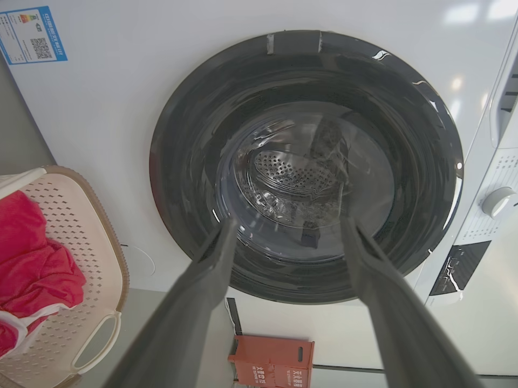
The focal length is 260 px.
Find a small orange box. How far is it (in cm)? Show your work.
Position in the image: (271, 366)
Opposite edges: (228, 358), (312, 365)
Apparent size = sqrt((312 - 228)**2 + (365 - 358)**2) = 84 px
Actual size ~ 45.4 cm
Depth = focal length * actual size / apparent size = 260 * 45.4 / 84 = 140.5 cm
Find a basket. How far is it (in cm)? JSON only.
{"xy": [88, 242], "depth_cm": 47.0}
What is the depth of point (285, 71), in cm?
34.0
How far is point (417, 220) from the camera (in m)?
0.437
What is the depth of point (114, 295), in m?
0.493
